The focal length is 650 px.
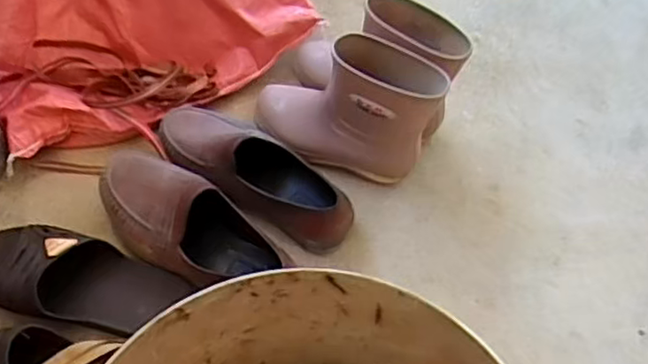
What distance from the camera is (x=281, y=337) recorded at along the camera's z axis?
540 millimetres

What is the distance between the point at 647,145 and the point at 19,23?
85.1 cm

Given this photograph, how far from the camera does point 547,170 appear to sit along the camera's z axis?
83.9 centimetres

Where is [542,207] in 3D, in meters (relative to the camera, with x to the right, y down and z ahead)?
(0.275, 0.032, 0.818)

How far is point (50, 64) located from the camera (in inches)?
34.41

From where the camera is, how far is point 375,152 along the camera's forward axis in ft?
2.488

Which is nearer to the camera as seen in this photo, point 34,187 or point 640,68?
point 34,187

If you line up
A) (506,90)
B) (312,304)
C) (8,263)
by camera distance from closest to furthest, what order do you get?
(312,304) < (8,263) < (506,90)

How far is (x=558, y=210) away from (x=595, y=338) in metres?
0.164

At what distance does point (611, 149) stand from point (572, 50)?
0.173 meters

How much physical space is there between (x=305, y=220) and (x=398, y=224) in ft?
0.387

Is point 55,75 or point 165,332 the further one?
point 55,75

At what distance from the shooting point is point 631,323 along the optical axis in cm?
74.0

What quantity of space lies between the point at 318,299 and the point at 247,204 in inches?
11.54

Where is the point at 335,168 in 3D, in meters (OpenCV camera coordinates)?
(0.015, -0.017, 0.814)

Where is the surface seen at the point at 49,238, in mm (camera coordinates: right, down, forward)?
(-307, 64, 727)

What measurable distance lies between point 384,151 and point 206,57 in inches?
11.47

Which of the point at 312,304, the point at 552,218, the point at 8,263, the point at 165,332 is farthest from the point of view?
the point at 552,218

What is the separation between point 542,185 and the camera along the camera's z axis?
2.726 feet

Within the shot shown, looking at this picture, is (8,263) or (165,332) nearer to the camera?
(165,332)

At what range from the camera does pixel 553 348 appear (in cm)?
73.0

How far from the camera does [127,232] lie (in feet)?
2.466

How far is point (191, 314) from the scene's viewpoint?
1.456 feet
